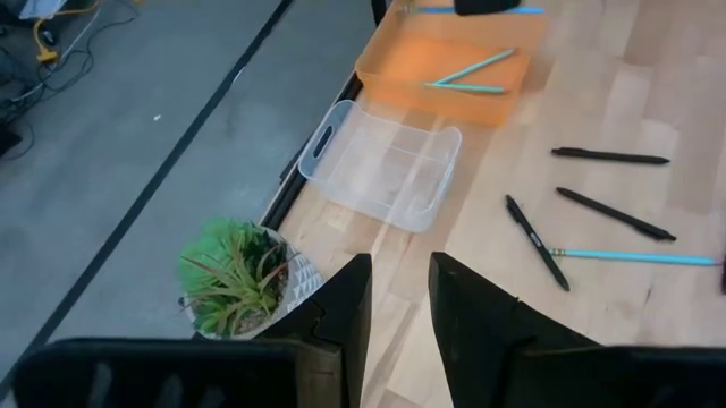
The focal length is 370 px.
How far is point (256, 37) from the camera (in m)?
2.096
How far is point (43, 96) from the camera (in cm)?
224.3
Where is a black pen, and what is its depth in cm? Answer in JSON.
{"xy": [513, 207], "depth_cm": 49.8}
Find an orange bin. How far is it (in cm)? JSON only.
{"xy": [424, 45], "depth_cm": 67.2}
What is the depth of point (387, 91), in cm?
60.1
